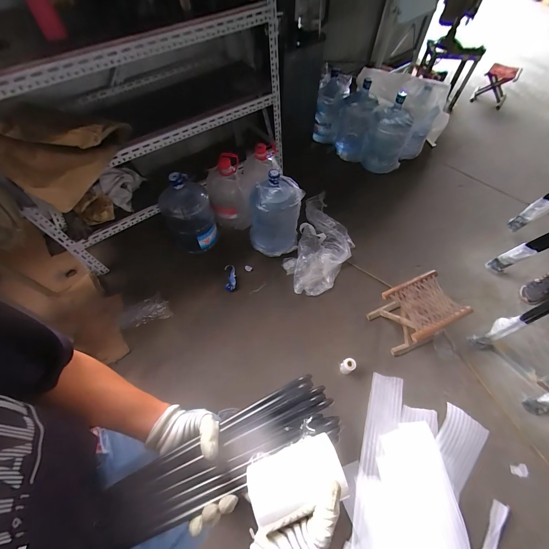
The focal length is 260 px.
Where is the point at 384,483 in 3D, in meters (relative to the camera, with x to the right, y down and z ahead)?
(0.421, 0.802, 1.005)

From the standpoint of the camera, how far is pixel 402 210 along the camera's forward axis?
1792mm

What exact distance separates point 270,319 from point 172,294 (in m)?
0.564

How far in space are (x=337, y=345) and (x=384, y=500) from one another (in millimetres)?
609

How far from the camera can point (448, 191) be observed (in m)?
1.768

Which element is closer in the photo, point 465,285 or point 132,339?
point 132,339

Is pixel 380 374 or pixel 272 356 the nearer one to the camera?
pixel 380 374

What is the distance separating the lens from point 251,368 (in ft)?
4.489

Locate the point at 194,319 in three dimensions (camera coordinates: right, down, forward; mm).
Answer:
(-431, 241, 1406)

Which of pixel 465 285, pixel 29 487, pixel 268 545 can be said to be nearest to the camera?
pixel 29 487

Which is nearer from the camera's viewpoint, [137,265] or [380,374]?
[380,374]

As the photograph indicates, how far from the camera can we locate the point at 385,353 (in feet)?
4.170

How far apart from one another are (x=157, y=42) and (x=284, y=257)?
3.421ft

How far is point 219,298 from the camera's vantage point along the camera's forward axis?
1.458 metres

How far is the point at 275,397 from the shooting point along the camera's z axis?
1.244ft

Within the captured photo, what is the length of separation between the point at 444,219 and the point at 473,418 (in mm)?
1195

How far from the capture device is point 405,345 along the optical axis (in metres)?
1.257

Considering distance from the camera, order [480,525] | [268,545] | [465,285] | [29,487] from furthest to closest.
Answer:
1. [465,285]
2. [480,525]
3. [268,545]
4. [29,487]

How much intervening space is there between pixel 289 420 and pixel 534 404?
4.214ft

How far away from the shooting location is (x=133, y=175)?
50.41 inches

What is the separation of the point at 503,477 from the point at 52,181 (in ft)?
6.810

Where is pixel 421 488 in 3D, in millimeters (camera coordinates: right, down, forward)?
(557, 807, 989)

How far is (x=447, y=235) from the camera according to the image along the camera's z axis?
66.33 inches
